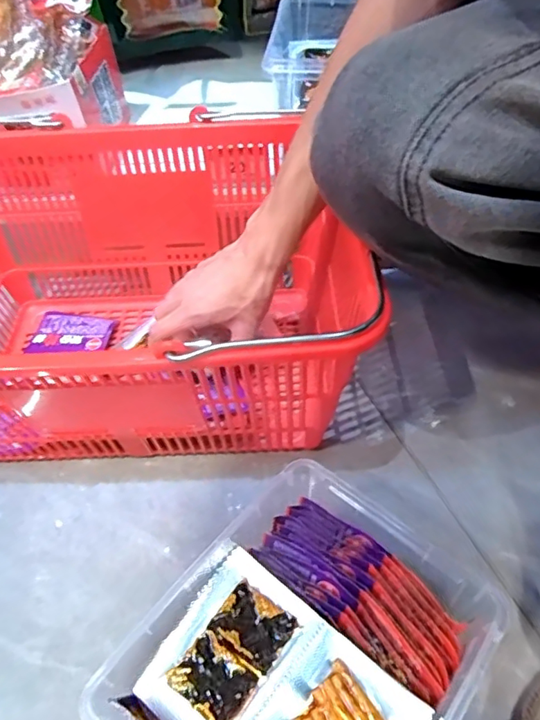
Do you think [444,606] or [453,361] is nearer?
[444,606]

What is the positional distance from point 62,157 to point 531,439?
21.31 inches

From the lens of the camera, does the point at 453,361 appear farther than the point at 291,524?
Yes

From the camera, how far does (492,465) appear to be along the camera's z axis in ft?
1.605

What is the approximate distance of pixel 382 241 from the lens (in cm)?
31.7

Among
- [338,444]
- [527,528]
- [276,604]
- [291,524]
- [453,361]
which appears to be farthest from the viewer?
[453,361]

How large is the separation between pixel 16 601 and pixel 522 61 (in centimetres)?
50.0

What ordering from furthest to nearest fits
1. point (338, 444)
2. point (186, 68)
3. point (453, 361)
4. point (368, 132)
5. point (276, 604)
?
1. point (186, 68)
2. point (453, 361)
3. point (338, 444)
4. point (276, 604)
5. point (368, 132)

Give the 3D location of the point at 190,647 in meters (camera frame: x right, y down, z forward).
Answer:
(-0.046, 0.165, 0.307)

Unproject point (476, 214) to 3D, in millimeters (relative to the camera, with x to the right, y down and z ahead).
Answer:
(103, -73, 267)

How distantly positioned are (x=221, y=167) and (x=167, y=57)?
327mm

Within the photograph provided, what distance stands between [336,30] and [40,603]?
642 mm

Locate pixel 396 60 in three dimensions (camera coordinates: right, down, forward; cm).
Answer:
(6.2, -14.6, 26.1)

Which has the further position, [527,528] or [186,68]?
[186,68]

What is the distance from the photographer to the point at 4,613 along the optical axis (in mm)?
425

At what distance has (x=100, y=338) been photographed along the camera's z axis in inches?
23.29

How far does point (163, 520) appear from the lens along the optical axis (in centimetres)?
47.2

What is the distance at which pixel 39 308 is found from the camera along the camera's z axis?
63.9 centimetres

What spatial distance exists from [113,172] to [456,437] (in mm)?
436

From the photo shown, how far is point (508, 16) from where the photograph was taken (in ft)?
0.885

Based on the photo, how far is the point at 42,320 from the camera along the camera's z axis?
2.052 ft

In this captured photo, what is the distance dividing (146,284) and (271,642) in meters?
0.463

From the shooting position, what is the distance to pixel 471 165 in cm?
26.0
